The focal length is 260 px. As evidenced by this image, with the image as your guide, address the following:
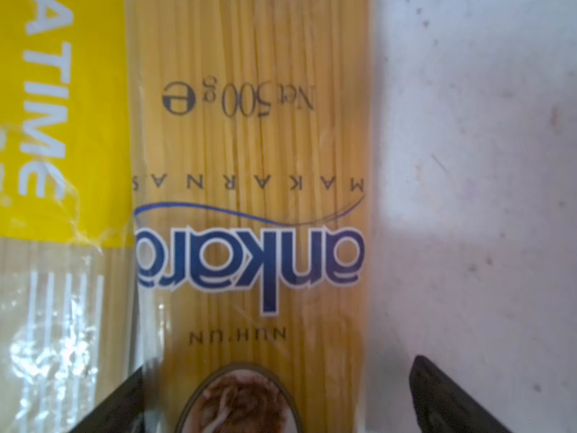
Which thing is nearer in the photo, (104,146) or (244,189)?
(244,189)

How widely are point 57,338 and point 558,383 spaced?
18.2cm

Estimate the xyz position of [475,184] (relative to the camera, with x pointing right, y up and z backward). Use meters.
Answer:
(0.068, 0.011, -0.097)

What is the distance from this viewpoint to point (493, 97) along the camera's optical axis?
0.096m

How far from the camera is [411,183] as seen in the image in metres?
0.100

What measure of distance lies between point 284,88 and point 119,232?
0.079 meters

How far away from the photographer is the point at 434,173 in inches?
3.88

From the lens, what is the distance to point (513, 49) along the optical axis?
9.5 centimetres

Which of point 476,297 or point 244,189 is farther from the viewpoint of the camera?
point 476,297

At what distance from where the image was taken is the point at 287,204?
77 millimetres

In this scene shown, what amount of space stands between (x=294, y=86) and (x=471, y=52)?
0.068 meters

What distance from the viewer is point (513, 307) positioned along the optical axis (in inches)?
3.77

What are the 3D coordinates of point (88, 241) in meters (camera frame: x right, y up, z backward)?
(-0.075, -0.009, -0.096)

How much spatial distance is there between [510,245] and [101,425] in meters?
0.136

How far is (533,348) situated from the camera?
0.312 feet

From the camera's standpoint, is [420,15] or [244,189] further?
[420,15]

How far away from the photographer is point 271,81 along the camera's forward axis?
0.263ft

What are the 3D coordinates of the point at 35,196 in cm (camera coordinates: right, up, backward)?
(-9.1, 0.7, -9.2)

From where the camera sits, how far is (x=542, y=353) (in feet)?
0.311

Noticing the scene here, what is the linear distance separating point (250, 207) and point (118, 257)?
0.061 metres

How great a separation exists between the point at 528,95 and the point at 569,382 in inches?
3.76
